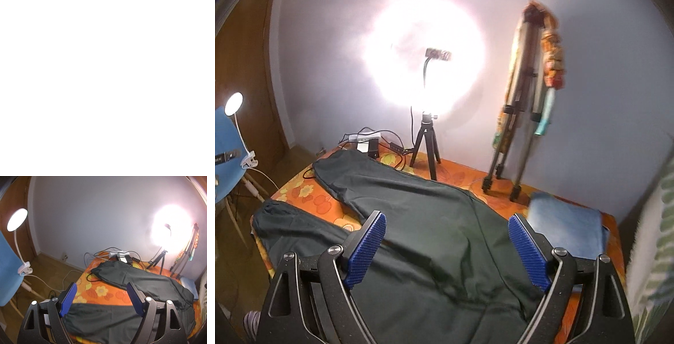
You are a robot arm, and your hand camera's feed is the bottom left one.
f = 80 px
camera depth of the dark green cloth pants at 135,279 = 16.1 inches
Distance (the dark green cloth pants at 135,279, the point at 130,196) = 20.2 inches
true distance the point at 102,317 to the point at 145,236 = 21.2 inches
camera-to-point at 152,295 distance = 12.4 inches
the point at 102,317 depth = 9.8 inches
